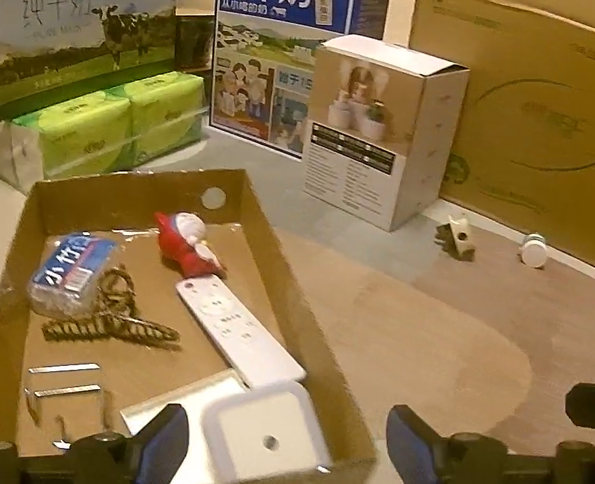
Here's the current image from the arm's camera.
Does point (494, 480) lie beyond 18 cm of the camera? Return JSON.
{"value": false}
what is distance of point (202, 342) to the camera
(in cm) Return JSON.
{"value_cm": 37.0}
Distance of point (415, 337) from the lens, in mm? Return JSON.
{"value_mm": 406}
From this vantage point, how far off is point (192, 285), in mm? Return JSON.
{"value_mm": 410}
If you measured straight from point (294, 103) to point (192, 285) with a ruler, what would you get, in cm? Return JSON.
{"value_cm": 33.1}
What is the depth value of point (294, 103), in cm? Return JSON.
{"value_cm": 64.2}
